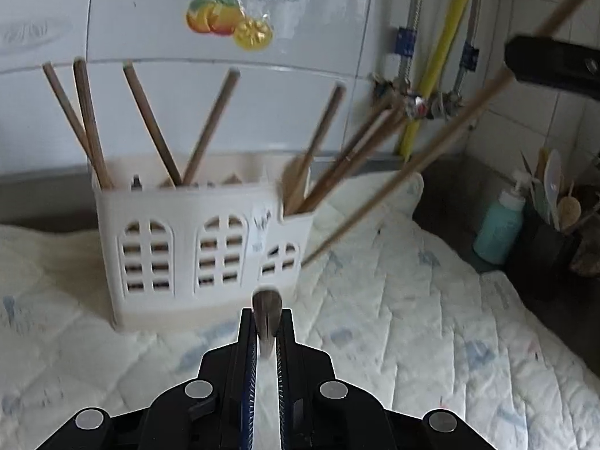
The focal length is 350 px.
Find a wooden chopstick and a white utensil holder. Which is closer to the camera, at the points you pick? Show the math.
Wooden chopstick: pixel (135, 85), depth ≈ 20.1 cm
White utensil holder: pixel (186, 256), depth ≈ 28.1 cm
Depths: 20.1 < 28.1
Answer: wooden chopstick
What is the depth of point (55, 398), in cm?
22.1
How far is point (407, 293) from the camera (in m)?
0.41
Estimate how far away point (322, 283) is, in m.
0.41
